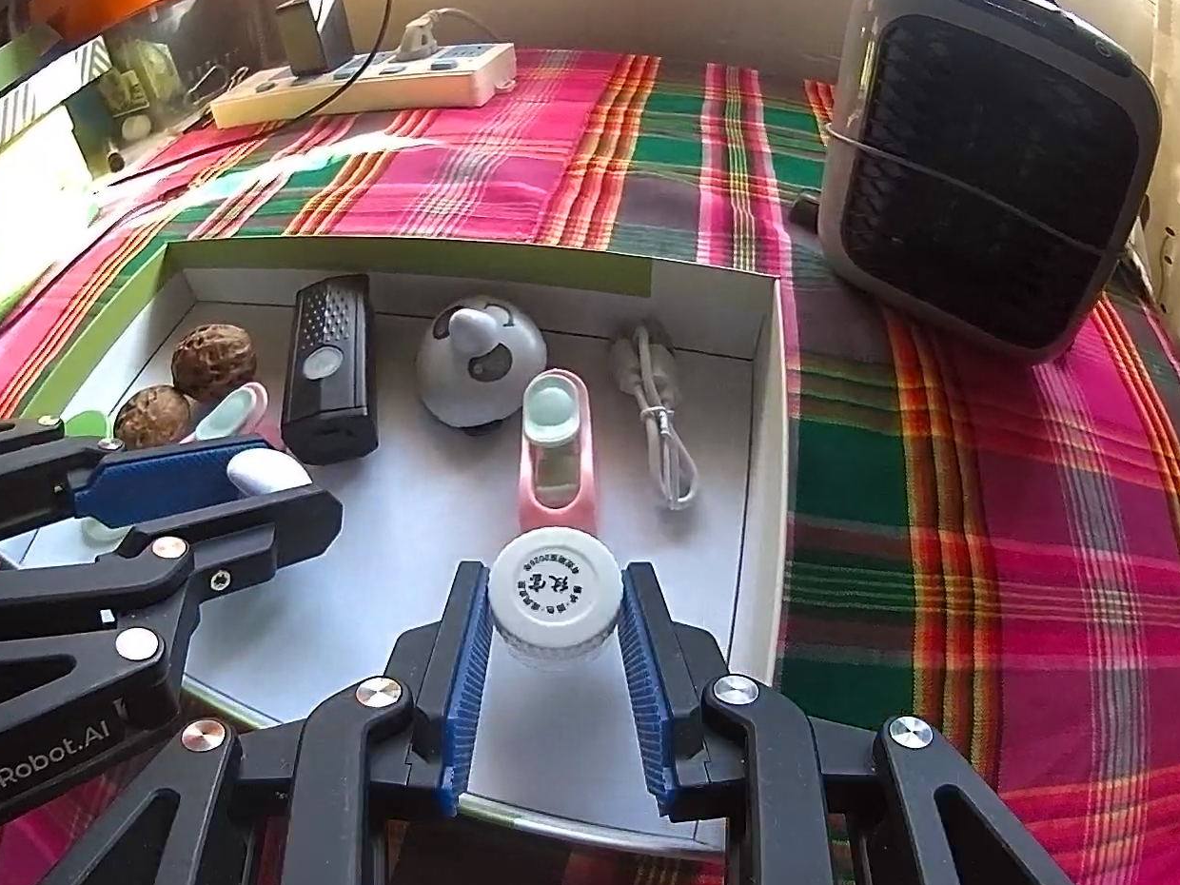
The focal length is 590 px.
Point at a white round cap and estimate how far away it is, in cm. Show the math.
Position in the image: (555, 586)
Edges: (490, 579), (619, 605)
Apparent span = √((619 − 490)² + (605 − 579)²) = 132 px
Actual span ≈ 2.6 cm
Depth = focal length × actual span ÷ apparent span = 590 × 2.6 ÷ 132 = 11.6 cm
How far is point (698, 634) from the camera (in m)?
0.096
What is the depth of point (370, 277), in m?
0.194
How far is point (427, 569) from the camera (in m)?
0.147
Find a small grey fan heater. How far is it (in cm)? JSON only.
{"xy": [993, 135], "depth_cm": 12.4}
